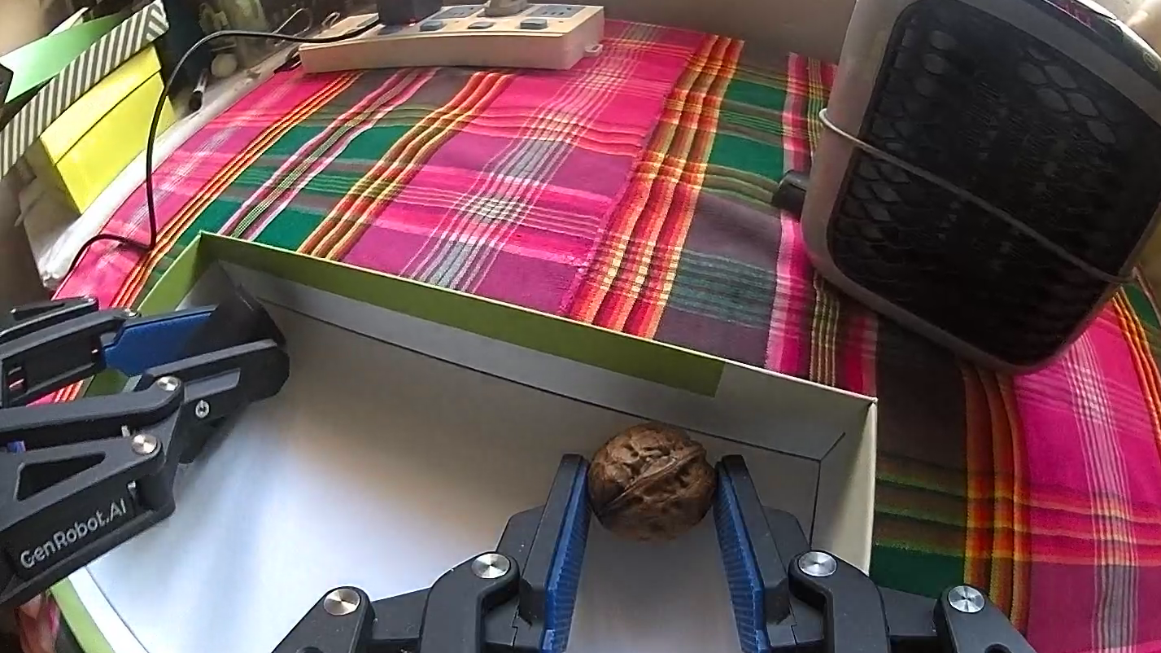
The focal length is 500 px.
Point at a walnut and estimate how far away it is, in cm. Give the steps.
Location: (648, 479)
Opposite edges: (587, 482), (715, 482)
Size in the image = 715 - 587 = 128 px
Real size ~ 2.9 cm
Distance = focal length * real size / size in the image = 500 * 2.9 / 128 = 11.3 cm
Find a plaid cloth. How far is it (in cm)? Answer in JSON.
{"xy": [603, 193], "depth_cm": 20.4}
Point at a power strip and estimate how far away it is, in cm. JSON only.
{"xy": [549, 35], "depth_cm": 26.2}
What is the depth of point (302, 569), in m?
0.10
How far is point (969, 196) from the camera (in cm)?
11.7
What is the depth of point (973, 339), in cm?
14.4
